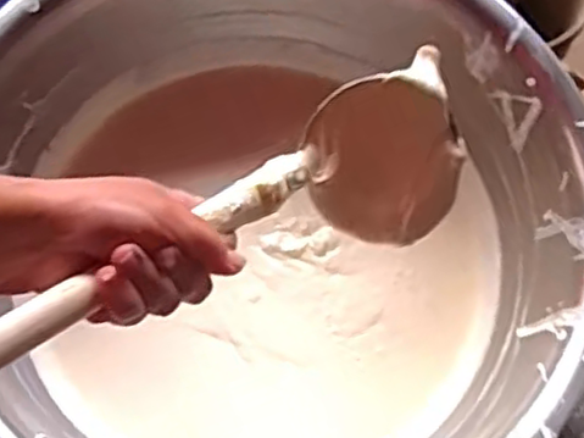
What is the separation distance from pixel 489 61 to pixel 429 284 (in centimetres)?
21.3

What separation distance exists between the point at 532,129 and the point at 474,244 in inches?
5.10

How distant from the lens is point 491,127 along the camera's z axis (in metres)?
0.82

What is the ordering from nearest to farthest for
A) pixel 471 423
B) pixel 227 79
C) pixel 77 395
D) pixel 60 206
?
pixel 60 206, pixel 471 423, pixel 77 395, pixel 227 79

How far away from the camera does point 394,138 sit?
0.52 meters

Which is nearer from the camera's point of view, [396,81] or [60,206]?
[60,206]

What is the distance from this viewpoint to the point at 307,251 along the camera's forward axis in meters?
0.82

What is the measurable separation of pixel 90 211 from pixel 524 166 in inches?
19.09

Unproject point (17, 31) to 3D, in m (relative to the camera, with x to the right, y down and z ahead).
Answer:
(-0.245, -0.167, 0.732)

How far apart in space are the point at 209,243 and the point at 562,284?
37.2 cm

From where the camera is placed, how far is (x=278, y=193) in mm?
487

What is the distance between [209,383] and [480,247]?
293 millimetres

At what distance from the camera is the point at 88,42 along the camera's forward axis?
806 millimetres

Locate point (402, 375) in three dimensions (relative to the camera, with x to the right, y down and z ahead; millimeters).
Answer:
(102, 145, 788)

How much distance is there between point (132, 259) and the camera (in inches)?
15.85

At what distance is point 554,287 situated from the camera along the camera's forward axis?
2.324 feet

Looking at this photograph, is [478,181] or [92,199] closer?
[92,199]

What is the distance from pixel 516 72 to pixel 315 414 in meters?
0.36

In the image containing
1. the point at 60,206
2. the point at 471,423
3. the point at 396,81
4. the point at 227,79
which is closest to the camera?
the point at 60,206

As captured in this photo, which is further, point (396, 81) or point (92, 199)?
point (396, 81)

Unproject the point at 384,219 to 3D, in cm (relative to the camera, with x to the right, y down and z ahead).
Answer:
(5.7, 0.0, 53.4)

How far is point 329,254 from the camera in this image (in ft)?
2.69

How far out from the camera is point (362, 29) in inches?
33.31
